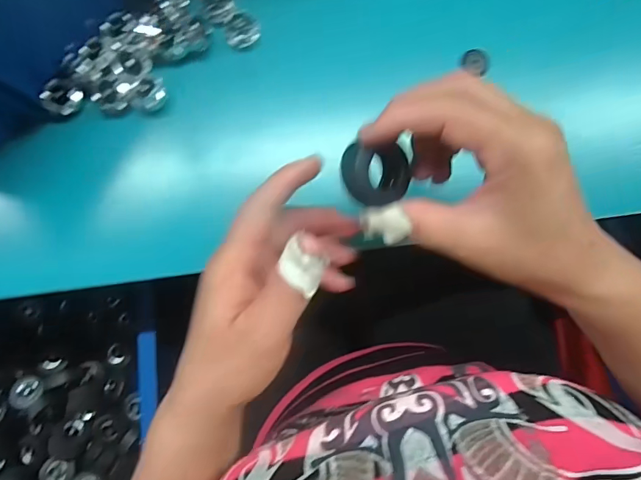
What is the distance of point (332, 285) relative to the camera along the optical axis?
0.922ft

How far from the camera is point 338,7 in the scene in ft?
1.28

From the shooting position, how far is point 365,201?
22.4 centimetres

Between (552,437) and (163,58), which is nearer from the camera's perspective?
(552,437)

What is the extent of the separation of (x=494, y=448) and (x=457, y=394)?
4.4 cm

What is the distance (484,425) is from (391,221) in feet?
0.38

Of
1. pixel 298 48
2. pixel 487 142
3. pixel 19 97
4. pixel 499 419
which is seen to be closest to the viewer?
pixel 487 142

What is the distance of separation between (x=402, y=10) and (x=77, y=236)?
1.324 feet

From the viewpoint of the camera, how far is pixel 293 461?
0.759 feet

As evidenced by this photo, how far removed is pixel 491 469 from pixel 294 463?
3.86 inches

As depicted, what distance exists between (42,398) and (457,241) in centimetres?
49.9

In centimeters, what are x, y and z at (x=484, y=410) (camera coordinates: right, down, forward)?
(8.8, 9.2, 23.3)

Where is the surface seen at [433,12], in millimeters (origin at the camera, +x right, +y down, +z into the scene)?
(104, -208, 398)

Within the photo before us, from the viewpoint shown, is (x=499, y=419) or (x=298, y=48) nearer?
(x=499, y=419)

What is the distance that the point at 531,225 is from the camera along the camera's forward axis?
0.660ft

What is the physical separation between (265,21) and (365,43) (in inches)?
4.05

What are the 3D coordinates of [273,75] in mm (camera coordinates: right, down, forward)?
(-43, -152, 403)

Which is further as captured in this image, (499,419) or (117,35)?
(117,35)

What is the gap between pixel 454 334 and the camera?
1.732ft

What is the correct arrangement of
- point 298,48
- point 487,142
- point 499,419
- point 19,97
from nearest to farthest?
point 487,142 < point 499,419 < point 19,97 < point 298,48

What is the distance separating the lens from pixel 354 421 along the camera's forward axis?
248 millimetres

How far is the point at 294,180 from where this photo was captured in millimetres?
241

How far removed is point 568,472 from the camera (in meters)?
0.19
